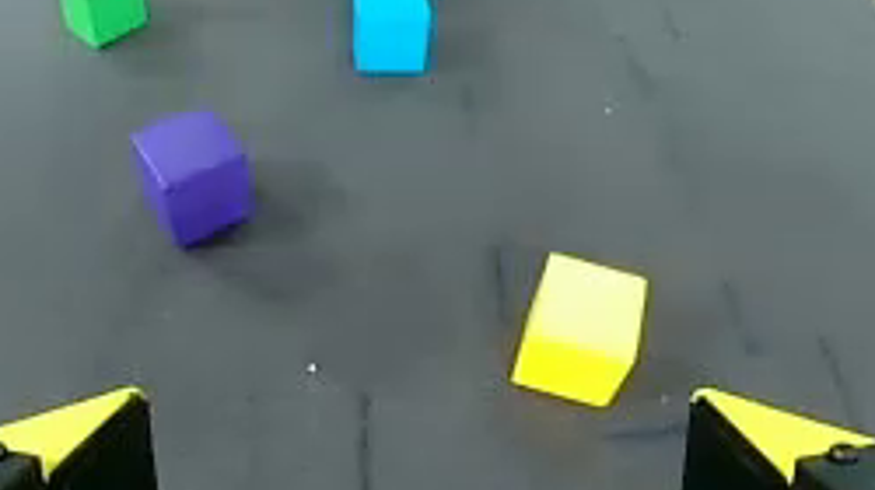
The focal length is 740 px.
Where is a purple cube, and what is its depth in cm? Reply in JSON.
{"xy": [194, 166], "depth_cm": 22.3}
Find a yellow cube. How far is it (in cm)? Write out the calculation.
Pixel: (582, 327)
Edges: (531, 317), (639, 347)
Span in pixels = √((639 − 531)² + (347 − 317)²) = 112 px
Actual span ≈ 3.1 cm
Depth = focal length × actual span ÷ span in pixels = 740 × 3.1 ÷ 112 = 20.5 cm
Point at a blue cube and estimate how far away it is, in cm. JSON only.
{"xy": [390, 1], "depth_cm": 30.5}
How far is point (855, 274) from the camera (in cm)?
25.6
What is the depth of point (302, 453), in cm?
18.9
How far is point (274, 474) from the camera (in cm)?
18.3
